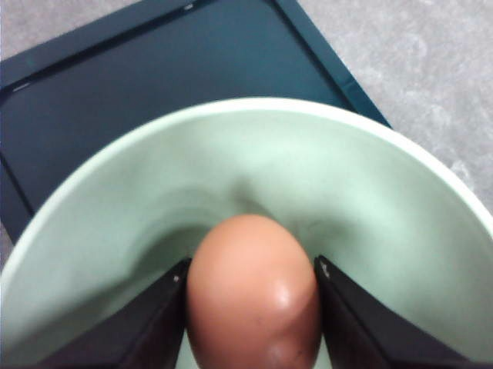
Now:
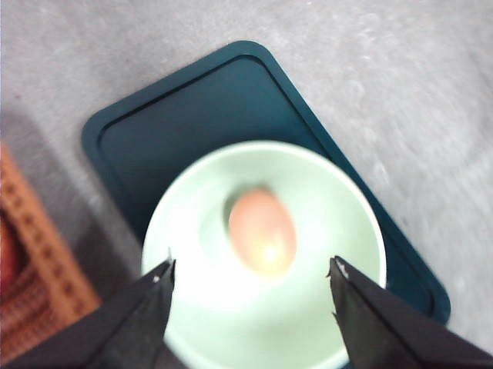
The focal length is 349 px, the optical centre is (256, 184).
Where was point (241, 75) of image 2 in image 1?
[237, 18]
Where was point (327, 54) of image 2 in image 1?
out of view
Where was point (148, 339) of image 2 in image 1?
on the gripper
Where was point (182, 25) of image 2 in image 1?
out of view
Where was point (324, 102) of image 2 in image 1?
[368, 64]
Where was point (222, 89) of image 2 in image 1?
[205, 38]
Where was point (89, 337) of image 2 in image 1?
on the gripper
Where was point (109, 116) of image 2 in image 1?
[11, 74]
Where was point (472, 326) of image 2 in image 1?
out of view
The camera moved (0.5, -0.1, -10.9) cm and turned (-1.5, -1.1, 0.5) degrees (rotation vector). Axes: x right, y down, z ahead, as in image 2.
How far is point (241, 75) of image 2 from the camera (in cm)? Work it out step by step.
Match in image 1: (237, 18)
Lens distortion: small
With the camera's turn undone = (237, 18) rotated by (1.5, 1.1, -0.5) degrees = (242, 7)
Disparity in y = 7 − 75 = -68 px
Pixels from centre = 7 − 184 = -177 px
Depth = (focal length × move down − pixels from centre × move ahead) ÷ disparity = (349 × (-0.1) − (-177) × (-10.9)) ÷ (-68) = (-34.9 − 1929.3) ÷ (-68) = -1964.2 ÷ (-68) = 28.9 cm
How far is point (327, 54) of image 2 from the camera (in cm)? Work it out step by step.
Match in image 1: out of view, so can't triangulate
Estimated depth ≈ 30.3 cm
